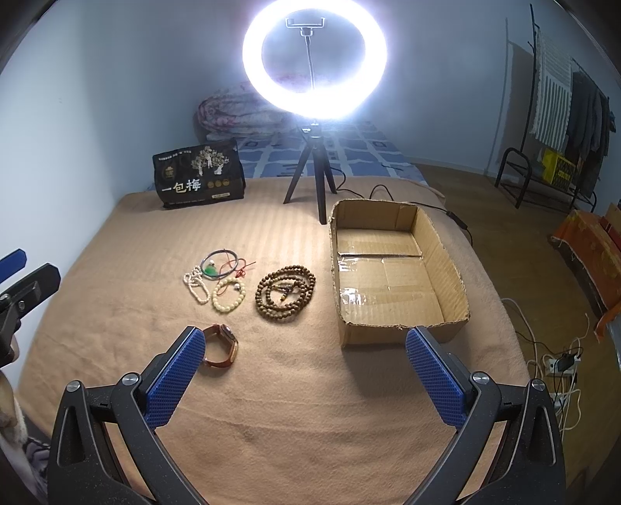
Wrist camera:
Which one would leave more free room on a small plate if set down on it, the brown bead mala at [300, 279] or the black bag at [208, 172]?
the brown bead mala

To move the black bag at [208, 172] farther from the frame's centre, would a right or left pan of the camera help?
right

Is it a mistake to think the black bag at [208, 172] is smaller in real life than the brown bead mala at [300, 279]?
yes

